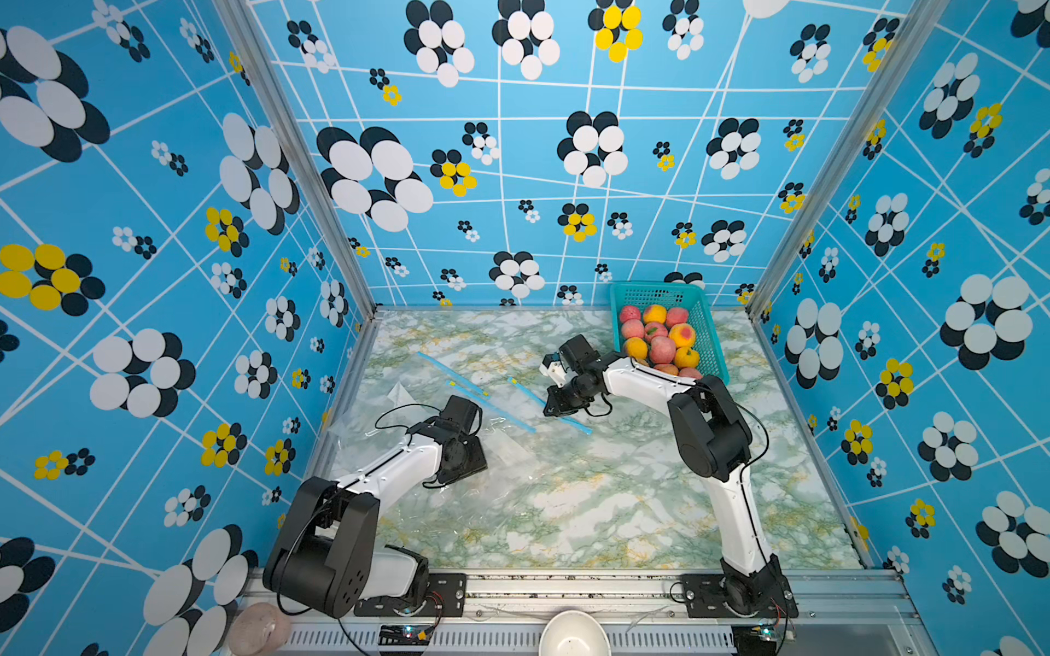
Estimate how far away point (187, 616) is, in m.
0.641
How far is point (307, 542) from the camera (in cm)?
45.4
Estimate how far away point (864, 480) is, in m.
0.846
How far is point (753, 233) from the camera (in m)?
1.069
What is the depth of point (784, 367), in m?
1.124
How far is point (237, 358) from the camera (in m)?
0.736
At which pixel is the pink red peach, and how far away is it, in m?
(663, 349), 1.048 m
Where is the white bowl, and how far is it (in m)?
(571, 632), 0.691 m
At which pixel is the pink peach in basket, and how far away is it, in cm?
(630, 328), 110.6 cm
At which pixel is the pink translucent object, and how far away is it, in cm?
(258, 628), 71.3 cm
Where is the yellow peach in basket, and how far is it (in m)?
(656, 313), 1.142 m
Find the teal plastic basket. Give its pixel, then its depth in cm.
(710, 345), 102.2 cm
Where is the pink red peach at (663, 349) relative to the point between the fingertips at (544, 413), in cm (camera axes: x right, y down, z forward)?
30.9, -15.6, 6.2
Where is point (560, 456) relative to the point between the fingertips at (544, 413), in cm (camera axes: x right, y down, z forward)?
3.5, 9.0, -5.7
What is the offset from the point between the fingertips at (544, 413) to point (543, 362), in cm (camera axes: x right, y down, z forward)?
-0.4, -12.6, -2.4
